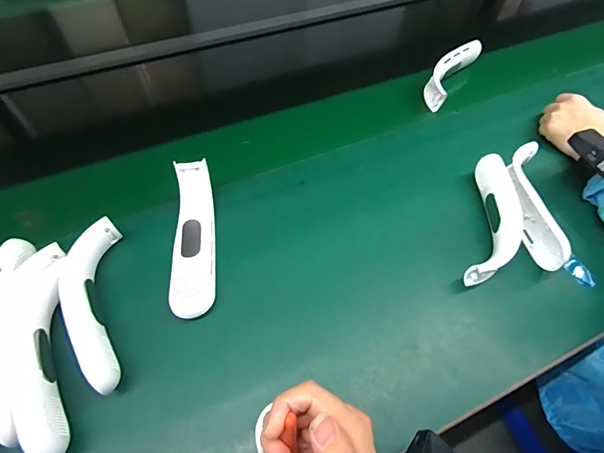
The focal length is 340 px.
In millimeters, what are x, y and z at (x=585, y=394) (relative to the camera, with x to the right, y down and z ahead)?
(492, 292, 596)

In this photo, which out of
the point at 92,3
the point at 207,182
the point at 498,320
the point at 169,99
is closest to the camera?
the point at 498,320

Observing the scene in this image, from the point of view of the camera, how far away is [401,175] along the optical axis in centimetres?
51.1

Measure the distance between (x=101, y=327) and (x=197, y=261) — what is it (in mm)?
121

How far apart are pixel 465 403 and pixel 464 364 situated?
3.9 cm

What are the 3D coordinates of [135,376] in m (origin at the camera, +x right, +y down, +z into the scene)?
(-0.175, 0.158, 0.360)

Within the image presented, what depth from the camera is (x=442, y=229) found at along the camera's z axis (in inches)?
18.34

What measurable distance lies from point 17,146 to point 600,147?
1640 millimetres

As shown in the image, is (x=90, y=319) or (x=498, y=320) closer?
(x=90, y=319)

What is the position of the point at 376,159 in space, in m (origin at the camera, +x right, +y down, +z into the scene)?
(0.115, -0.103, 0.527)

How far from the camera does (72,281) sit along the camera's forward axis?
0.380m

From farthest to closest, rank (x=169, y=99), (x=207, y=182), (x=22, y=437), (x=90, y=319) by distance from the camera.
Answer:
1. (x=169, y=99)
2. (x=207, y=182)
3. (x=90, y=319)
4. (x=22, y=437)

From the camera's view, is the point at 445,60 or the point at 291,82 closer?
the point at 445,60

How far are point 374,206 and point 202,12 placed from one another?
1.202 meters

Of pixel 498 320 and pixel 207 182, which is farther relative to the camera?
pixel 207 182

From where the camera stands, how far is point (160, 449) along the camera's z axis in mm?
332

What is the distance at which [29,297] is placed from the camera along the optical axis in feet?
1.209

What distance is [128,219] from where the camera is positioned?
0.476 metres

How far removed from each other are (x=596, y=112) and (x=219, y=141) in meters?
0.595

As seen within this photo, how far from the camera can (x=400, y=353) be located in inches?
14.87

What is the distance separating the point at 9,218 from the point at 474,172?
2.368 feet

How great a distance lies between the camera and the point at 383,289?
42.0 cm

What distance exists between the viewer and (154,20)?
1.246m
